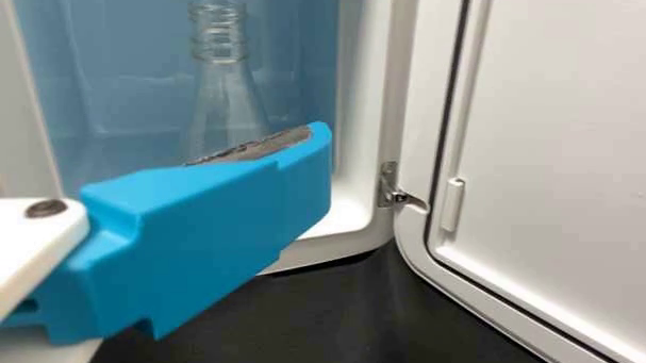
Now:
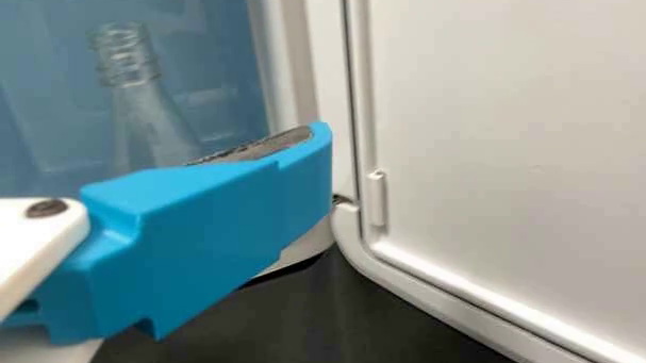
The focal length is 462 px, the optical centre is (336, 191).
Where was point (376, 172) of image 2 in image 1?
[456, 179]
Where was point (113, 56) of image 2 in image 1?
[208, 31]
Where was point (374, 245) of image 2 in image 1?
[437, 249]
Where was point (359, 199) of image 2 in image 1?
[431, 202]
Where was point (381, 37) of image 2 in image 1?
[494, 50]
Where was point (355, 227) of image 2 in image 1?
[422, 229]
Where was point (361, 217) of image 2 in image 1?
[429, 220]
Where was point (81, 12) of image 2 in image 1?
out of view
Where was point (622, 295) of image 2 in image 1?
out of view
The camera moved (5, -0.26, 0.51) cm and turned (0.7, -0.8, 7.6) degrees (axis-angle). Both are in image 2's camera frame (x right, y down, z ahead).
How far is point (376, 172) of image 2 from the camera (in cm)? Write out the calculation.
Same point in image 1: (456, 179)
Lens distortion: small
With the camera's turn undone = (456, 179) rotated by (-0.7, 0.8, -7.6) degrees = (461, 168)
Disparity in x = 461 − 376 = 85 px
Pixels from centre = 461 − 336 = 125 px
Depth = (focal length × move right − pixels from centre × move ahead) / disparity = (462 × 5 − 125 × 0.51) / 85 = (2310 − 63.75) / 85 = 2246.25 / 85 = 26.4 cm
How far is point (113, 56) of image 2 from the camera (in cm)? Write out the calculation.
Same point in image 1: (208, 31)
Lens distortion: small
With the camera's turn undone = (208, 31) rotated by (-0.7, 0.8, -7.6) degrees = (196, 56)
Disparity in x = 196 − 113 = 83 px
Pixels from centre = 196 − 336 = -140 px
Depth = (focal length × move right − pixels from centre × move ahead) / disparity = (462 × 5 − (-140) × 0.51) / 83 = (2310 − (-71.4)) / 83 = 2381.4 / 83 = 28.7 cm
